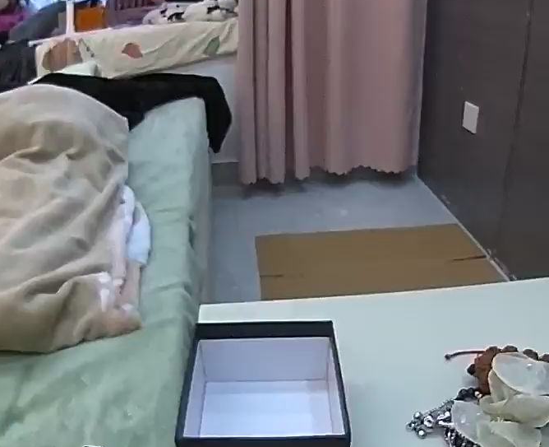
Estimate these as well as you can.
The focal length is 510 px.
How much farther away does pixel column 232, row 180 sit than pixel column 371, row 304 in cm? about 147 cm
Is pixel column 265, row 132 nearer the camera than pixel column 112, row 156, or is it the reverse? pixel column 112, row 156
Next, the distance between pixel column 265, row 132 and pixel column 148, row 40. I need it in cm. about 57 cm
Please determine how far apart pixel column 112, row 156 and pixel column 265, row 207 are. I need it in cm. about 103 cm
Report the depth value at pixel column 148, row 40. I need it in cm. about 176 cm
